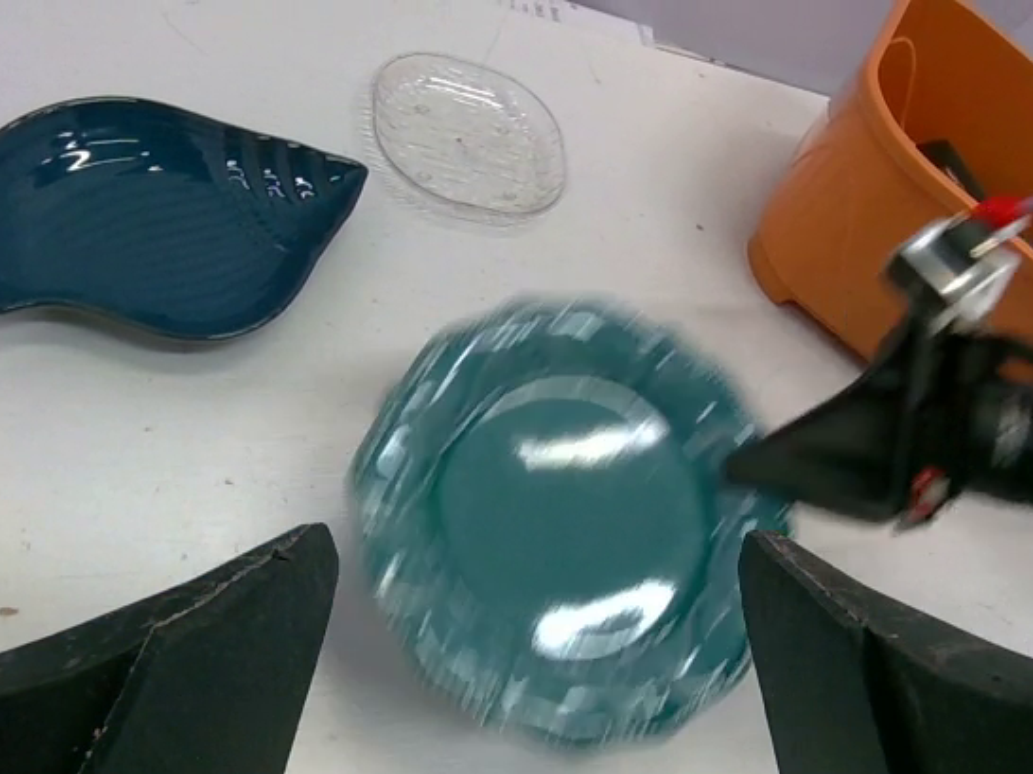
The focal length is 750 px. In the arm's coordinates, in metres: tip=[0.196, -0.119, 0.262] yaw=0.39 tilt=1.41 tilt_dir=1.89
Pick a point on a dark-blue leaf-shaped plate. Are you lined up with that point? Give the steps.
Dark-blue leaf-shaped plate: at (173, 222)
Going straight down, the gripper lands at: (325, 729)
Error right in the image ≈ -0.125 m
Error up in the image ≈ 0.245 m
Image right, in the arm's axes = (cos(yaw), sin(yaw)) = (cos(0.39), sin(0.39)) = (0.925, 0.380)
Image up, in the arm's axes = (-sin(yaw), cos(yaw)) = (-0.380, 0.925)
Move = error right * image right + error up * image up = -0.125 * (0.925, 0.380) + 0.245 * (-0.380, 0.925) = (-0.209, 0.179) m
Target = tip + move = (0.196, -0.119) + (-0.209, 0.179) = (-0.013, 0.060) m
Length of the move = sqrt((-0.209)^2 + 0.179^2) = 0.275 m
Lined up (within 0.02 m)? 0.275 >= 0.02, so no
